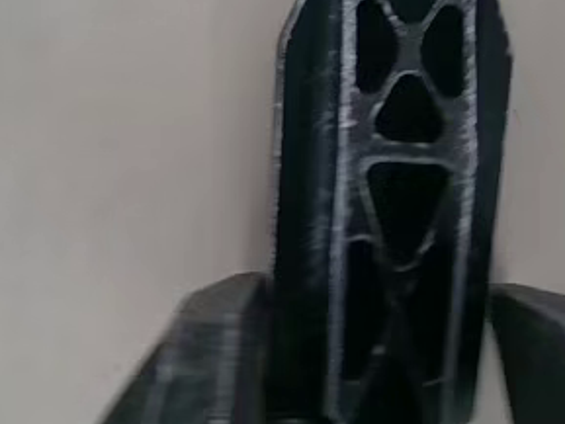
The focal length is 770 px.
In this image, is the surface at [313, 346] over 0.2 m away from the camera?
No.
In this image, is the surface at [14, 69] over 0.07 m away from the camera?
Yes.
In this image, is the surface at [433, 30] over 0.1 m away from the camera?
No.
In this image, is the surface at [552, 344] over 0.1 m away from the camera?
No.
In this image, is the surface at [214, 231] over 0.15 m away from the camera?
No.
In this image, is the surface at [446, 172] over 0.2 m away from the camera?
No.
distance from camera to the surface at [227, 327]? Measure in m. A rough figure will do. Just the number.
0.08
